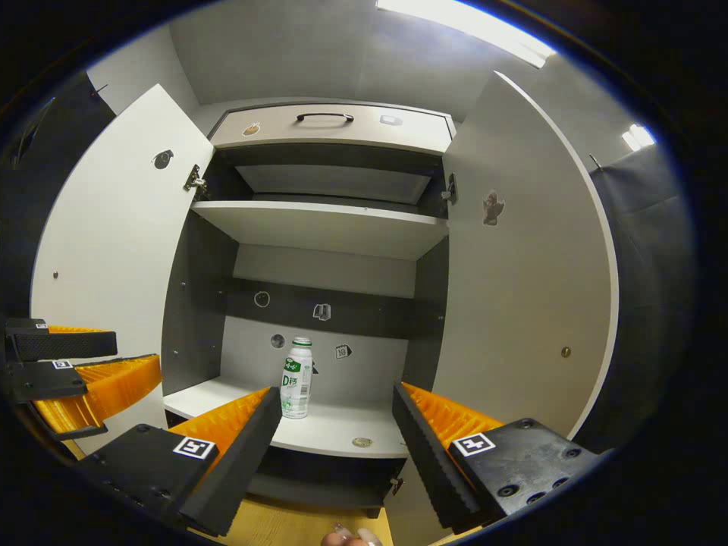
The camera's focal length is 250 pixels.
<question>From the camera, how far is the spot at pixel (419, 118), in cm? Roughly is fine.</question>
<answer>44 centimetres.</answer>
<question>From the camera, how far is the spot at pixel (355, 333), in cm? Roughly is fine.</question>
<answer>57 centimetres.</answer>
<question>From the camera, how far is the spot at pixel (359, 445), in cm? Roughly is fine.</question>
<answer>32 centimetres.</answer>
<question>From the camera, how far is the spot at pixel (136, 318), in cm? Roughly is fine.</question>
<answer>24 centimetres.</answer>
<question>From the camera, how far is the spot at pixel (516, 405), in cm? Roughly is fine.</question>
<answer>15 centimetres.</answer>
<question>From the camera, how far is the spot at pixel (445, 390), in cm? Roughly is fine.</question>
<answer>29 centimetres.</answer>
